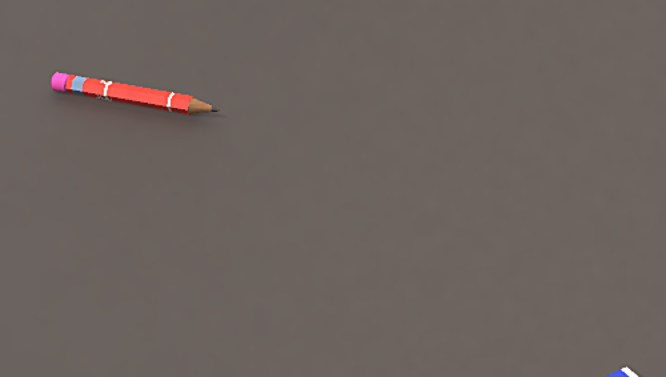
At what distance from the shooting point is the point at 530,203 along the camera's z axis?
661mm

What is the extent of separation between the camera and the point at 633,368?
1.852 ft

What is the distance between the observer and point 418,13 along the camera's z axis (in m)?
0.824

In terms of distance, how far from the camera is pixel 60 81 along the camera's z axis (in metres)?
0.733

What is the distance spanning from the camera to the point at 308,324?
1.912ft
